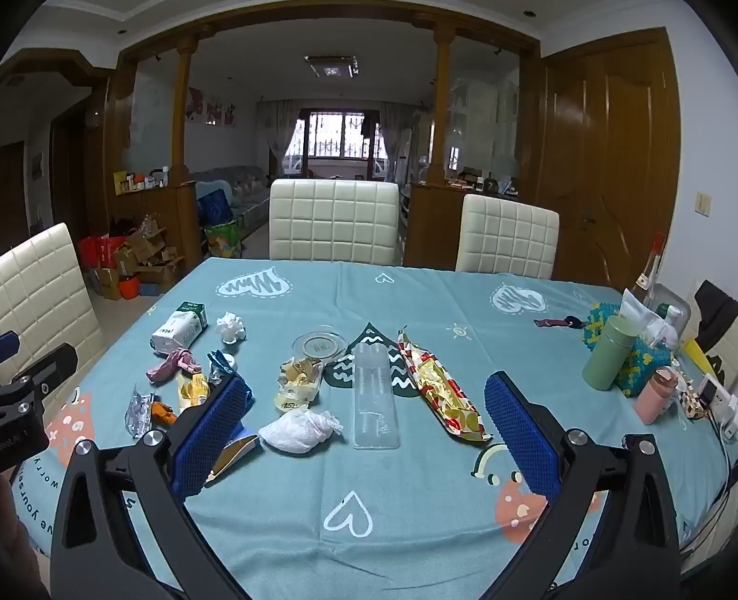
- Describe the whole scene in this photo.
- A dining table with a printed light blue cloth is scattered with crumpled wrappers, tissues, clear plastic containers and other small items, with bottles grouped at the right. Black gripper arms with blue pads reach in from the bottom edge. Behind the table are cream padded chairs, a wooden door and a wood-framed opening into a living room with a sofa and a bright window.
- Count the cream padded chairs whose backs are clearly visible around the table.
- Three
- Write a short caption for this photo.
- Robot grippers facing a cluttered dining table
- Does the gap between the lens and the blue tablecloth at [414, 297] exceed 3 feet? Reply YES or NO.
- NO
